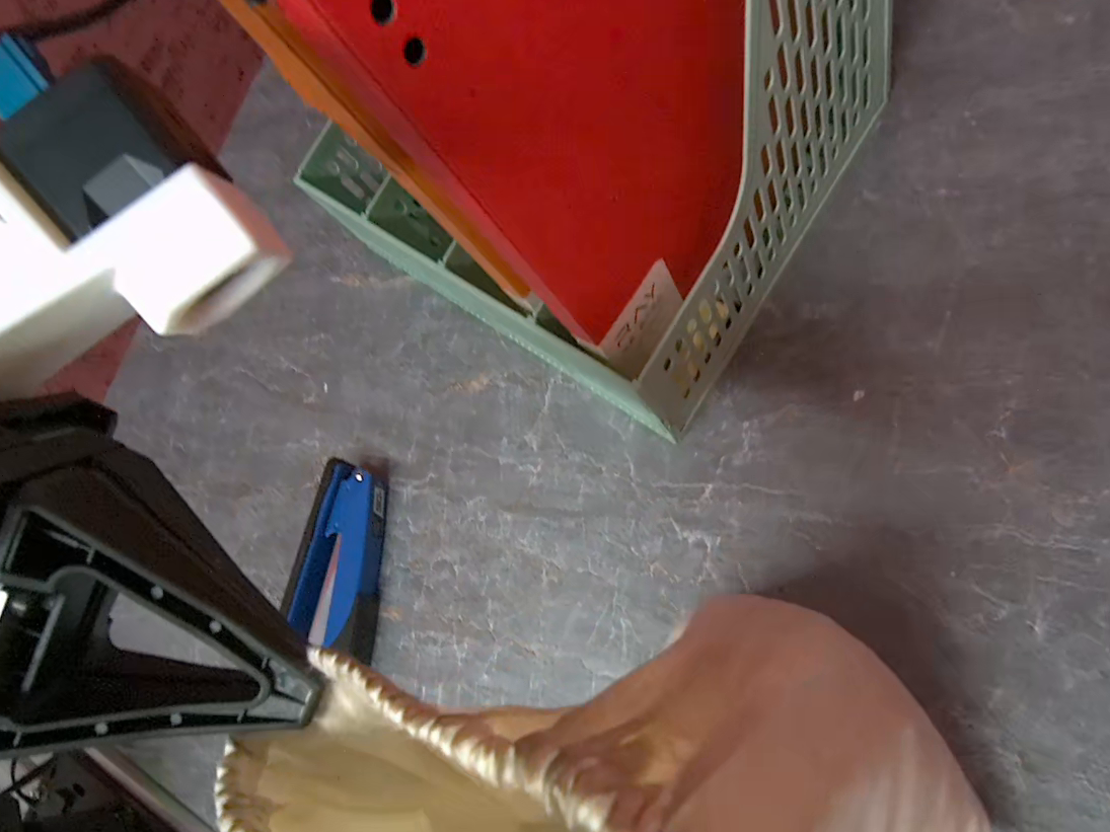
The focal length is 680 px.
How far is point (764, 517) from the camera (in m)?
0.421
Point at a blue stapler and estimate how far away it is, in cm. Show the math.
Pixel: (334, 570)
Opposite edges: (297, 554), (381, 564)
Apparent size = √((381 − 297)² + (564 − 554)²) = 85 px
Physical size ≈ 5.8 cm
Depth = focal length × physical size ÷ apparent size = 680 × 5.8 ÷ 85 = 46.4 cm
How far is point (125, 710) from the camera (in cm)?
16.7
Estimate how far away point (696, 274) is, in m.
0.407
